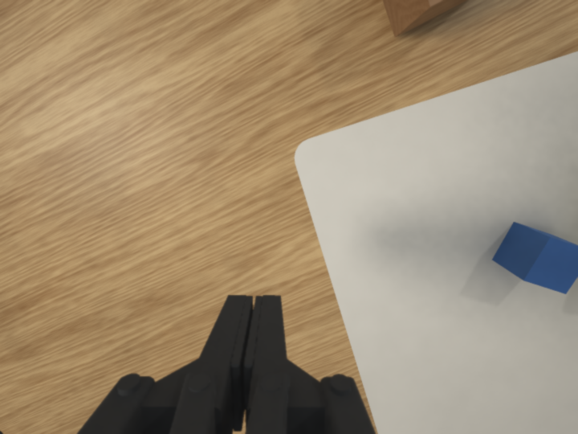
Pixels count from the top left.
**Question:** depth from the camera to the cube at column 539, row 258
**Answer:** Estimated at 176 millimetres.

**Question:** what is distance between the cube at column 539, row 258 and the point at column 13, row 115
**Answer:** About 332 millimetres, straight-line.

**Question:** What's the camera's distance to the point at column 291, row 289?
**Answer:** I'd estimate 217 millimetres.

